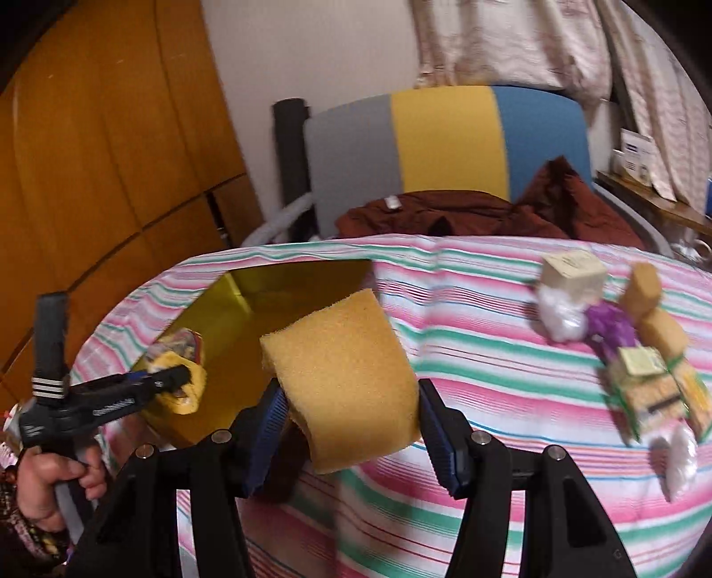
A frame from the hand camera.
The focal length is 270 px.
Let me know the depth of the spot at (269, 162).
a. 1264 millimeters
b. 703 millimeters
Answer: a
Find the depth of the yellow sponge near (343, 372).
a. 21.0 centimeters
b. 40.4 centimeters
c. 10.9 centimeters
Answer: c
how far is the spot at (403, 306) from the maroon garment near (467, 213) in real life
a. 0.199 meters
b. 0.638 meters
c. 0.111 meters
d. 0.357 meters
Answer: b
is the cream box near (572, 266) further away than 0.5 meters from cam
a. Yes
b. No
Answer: b
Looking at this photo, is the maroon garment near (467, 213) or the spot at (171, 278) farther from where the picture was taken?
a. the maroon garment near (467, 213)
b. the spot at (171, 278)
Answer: a
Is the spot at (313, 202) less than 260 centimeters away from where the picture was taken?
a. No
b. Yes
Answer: b
